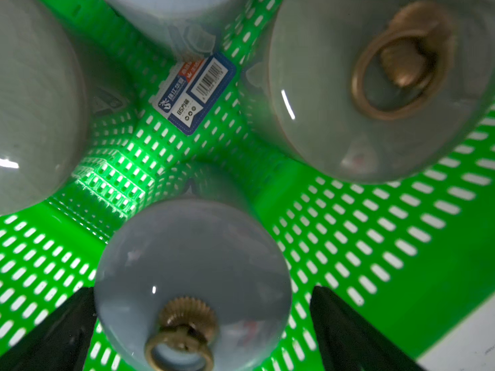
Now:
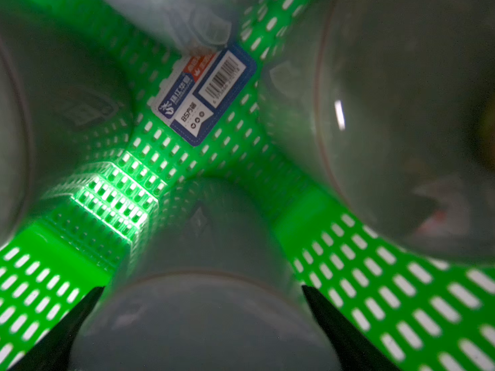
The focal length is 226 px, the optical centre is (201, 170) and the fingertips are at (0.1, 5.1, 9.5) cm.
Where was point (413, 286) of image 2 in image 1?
[355, 226]
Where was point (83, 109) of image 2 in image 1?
[96, 101]
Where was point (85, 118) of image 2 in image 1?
[97, 108]
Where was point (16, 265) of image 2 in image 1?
[25, 235]
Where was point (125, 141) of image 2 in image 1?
[130, 133]
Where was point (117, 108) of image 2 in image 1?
[125, 103]
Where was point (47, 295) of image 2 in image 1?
[53, 261]
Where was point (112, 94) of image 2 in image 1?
[121, 91]
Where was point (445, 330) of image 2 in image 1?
[375, 249]
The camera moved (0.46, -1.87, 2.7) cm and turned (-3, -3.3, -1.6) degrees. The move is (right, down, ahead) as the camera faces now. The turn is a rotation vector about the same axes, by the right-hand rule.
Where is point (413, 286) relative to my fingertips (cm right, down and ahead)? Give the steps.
Match in image 1: (355, 226)
Lens distortion: small
Corrected for the turn = (355, 226) rotated by (3, 3.3, 1.6) degrees = (371, 220)
Shift in y = 220 - 286 = -66 px
Pixels from centre = 220 - 170 = 50 px
Depth = (focal length · move down - pixels from centre · move ahead) / shift = (226 · (-1.87) - 50 · 2.7) / (-66) = (-422.62 - 135) / (-66) = -557.62 / (-66) = 8.4 cm
Right of the camera ≈ 7.9 cm
Down from the camera ≈ 4.1 cm
Offset = (right, down, depth) - fingertips = (7.9, 4.1, 8.4) - (0.1, 5.1, 9.5) = (7.8, -1.0, -1.1) cm
Would closing now pinch that exact spot? no
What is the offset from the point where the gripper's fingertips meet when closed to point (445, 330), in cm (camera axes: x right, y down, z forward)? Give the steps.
Match in image 1: (375, 249)
Lens distortion: small
Corrected for the turn = (375, 249) rotated by (3, 3.3, 1.6) degrees = (391, 244)
Shift in y = 244 - 330 = -86 px
Pixels from centre = 244 - 170 = 74 px
Depth = (focal length · move down - pixels from centre · move ahead) / shift = (226 · (-1.87) - 74 · 2.7) / (-86) = (-422.62 - 199.8) / (-86) = -622.42 / (-86) = 7.2 cm
Right of the camera ≈ 7.8 cm
Down from the camera ≈ 4.8 cm
Offset = (right, down, depth) - fingertips = (7.8, 4.8, 7.2) - (0.1, 5.1, 9.5) = (7.7, -0.3, -2.3) cm
Would closing now pinch that exact spot? no
